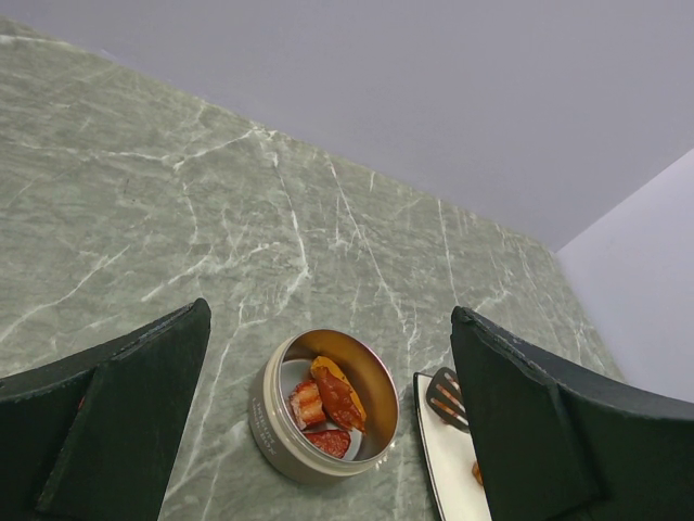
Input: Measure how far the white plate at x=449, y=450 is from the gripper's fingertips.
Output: Roughly 12.4 inches
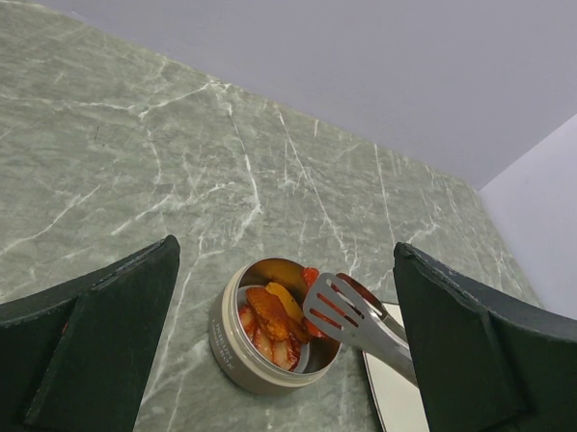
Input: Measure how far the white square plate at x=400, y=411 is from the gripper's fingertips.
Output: Roughly 12.3 inches
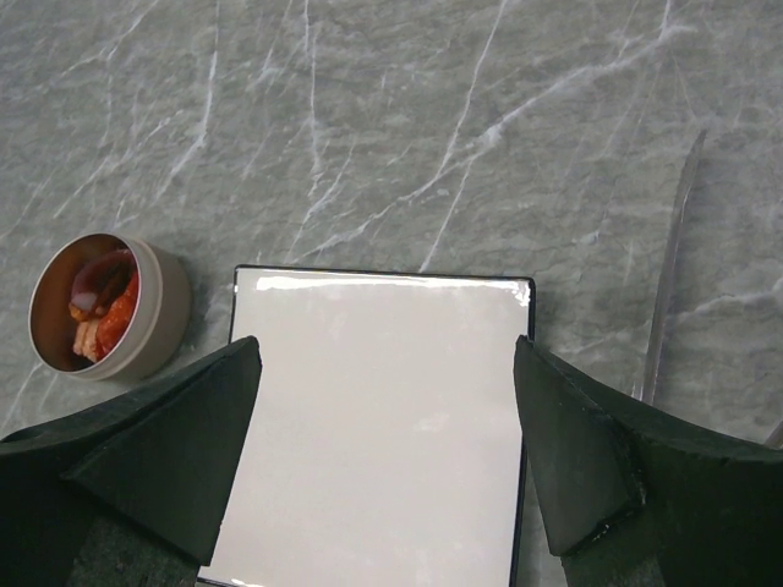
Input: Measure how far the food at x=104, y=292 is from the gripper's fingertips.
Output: Roughly 11.7 inches
